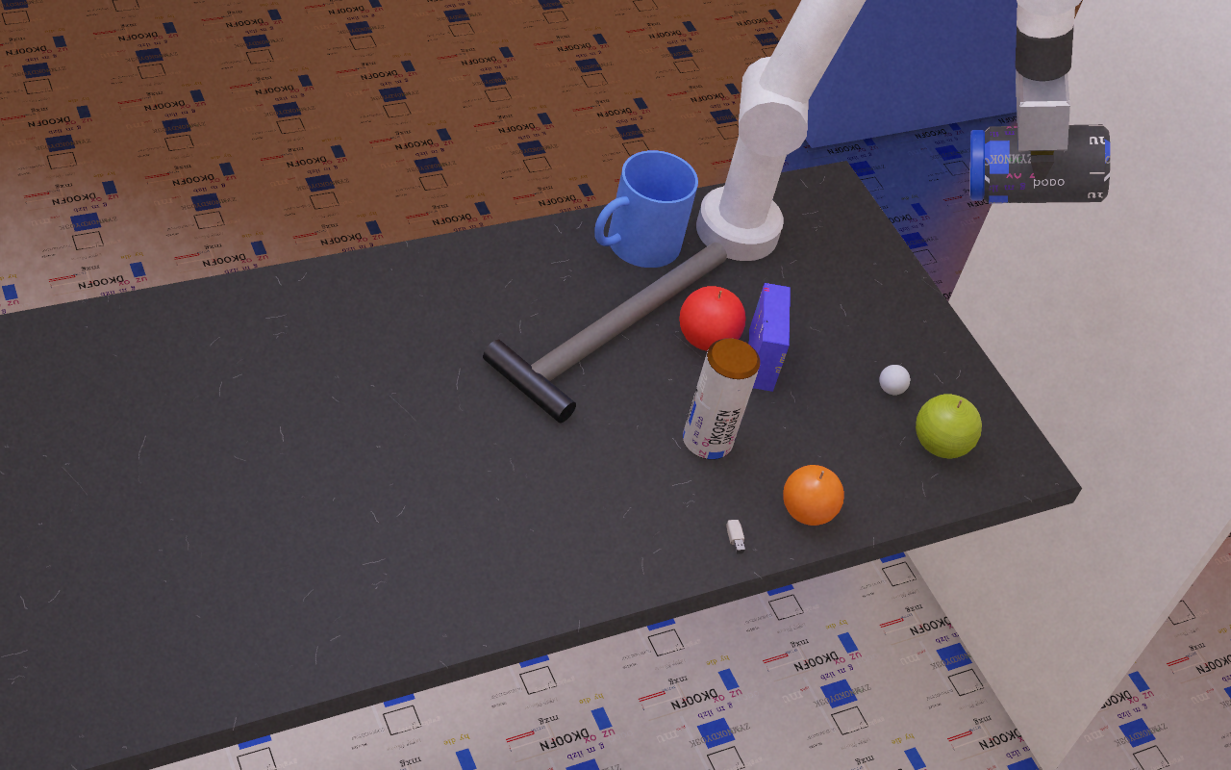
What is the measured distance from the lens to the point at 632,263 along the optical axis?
1.884 metres

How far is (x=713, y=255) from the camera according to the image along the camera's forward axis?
1880 mm

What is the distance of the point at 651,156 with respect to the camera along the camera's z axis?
1868mm

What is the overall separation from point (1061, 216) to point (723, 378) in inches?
29.37

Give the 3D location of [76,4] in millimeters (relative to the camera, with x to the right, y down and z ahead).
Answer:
(-1042, -735, 3241)

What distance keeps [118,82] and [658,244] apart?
163.7 cm

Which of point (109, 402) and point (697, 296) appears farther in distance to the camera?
point (697, 296)

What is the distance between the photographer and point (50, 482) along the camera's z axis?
156.9cm

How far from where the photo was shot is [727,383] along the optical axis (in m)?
1.623

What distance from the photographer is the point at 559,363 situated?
1739 millimetres

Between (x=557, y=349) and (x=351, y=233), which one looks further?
(x=351, y=233)

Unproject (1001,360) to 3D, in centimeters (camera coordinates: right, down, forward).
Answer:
(54.0, -3.4, 234.4)

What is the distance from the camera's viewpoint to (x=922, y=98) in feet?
10.933

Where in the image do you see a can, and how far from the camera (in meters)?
(720, 397), 1.640 meters

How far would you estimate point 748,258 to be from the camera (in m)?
1.910

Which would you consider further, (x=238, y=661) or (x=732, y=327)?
(x=732, y=327)

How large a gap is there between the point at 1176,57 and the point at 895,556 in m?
1.019

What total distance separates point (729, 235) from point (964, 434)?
0.359m

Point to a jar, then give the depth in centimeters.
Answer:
[1016, 172], 179.0 centimeters
